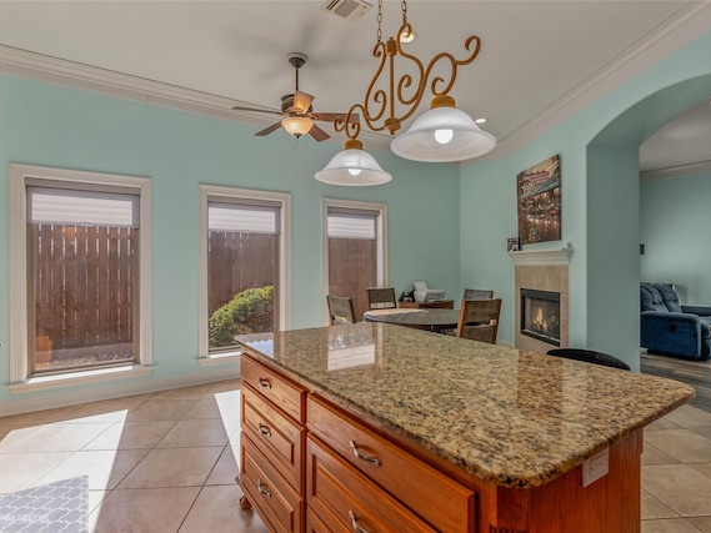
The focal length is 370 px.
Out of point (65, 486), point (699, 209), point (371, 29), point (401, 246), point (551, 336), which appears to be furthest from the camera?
point (699, 209)

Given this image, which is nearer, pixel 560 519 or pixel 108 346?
pixel 560 519

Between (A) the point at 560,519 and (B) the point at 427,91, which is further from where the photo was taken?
(B) the point at 427,91

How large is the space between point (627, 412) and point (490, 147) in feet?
4.71

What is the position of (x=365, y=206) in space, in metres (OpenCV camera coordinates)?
(0.13, -0.78, 4.86)

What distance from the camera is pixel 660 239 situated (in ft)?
21.8

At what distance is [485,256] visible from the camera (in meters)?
5.32

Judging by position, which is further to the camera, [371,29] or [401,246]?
[401,246]

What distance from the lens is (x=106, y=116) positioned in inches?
135

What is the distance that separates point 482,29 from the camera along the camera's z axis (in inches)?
107

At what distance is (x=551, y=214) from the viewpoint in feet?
13.3

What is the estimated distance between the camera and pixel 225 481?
85.1 inches

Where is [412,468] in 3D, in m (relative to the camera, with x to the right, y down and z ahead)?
(0.12, 0.44, 0.80)

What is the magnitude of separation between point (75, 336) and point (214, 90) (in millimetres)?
2659

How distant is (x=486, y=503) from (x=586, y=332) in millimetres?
3540

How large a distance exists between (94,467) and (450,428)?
8.22 feet

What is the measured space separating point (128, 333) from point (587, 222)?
15.1 ft

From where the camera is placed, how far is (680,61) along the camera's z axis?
8.74 feet

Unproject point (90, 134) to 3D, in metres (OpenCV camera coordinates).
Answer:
(-2.38, -1.19, 3.37)

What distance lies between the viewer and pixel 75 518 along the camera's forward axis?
1828mm

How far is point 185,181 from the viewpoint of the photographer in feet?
12.4

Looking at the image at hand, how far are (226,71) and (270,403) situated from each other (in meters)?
2.97

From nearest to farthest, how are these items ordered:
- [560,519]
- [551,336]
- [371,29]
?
[560,519] < [371,29] < [551,336]
